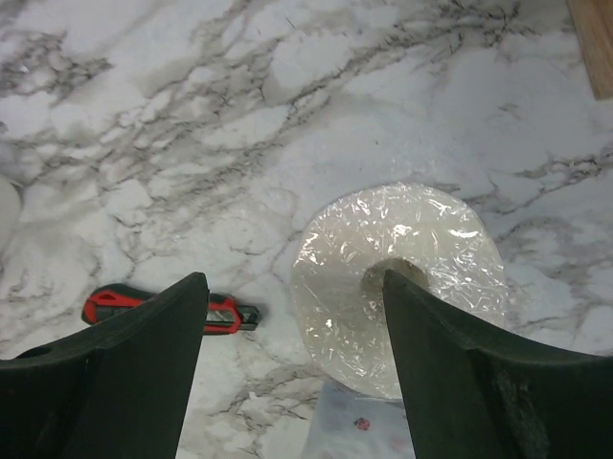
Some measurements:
the spot at pixel (191, 435) vs the spot at pixel (503, 193) farther	spot at pixel (191, 435)
the spot at pixel (14, 78) depth value (cm)	34.4
the spot at pixel (43, 43) z distance from camera (cm)	33.8
true distance the spot at pixel (14, 78) to the spot at pixel (29, 104) (cm)	2.8
camera range to the spot at pixel (217, 385) (cm)	32.0
